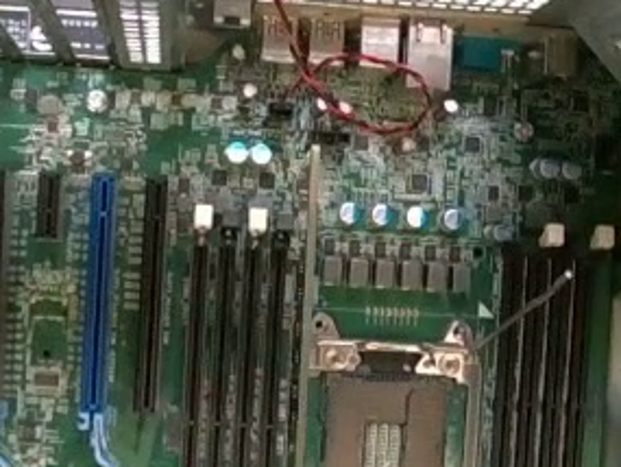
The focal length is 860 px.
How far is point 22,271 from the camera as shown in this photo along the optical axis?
32.6 centimetres

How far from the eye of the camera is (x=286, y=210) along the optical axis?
0.34 meters

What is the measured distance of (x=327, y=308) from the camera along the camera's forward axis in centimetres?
34.6

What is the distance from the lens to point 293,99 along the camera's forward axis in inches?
13.59

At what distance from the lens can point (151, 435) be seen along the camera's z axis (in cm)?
33.1

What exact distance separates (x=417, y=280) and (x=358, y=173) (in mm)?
49

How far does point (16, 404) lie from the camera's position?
1.059 feet

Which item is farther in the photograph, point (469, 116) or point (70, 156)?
point (469, 116)

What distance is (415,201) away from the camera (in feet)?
1.16

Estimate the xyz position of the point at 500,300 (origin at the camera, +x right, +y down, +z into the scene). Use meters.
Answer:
(0.076, 0.027, 0.358)

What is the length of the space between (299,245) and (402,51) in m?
0.08

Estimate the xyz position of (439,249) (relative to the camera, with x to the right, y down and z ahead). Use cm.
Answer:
(5.1, 0.7, 35.5)

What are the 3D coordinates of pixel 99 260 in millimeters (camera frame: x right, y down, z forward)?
(-81, 10, 323)

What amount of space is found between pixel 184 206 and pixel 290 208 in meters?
0.04

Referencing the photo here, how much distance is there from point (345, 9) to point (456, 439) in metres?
0.17

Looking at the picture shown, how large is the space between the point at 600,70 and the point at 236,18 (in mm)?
154

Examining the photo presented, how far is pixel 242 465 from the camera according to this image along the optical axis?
0.34 meters

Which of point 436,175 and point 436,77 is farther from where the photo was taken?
point 436,175

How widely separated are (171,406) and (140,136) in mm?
108

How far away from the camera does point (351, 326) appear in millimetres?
347
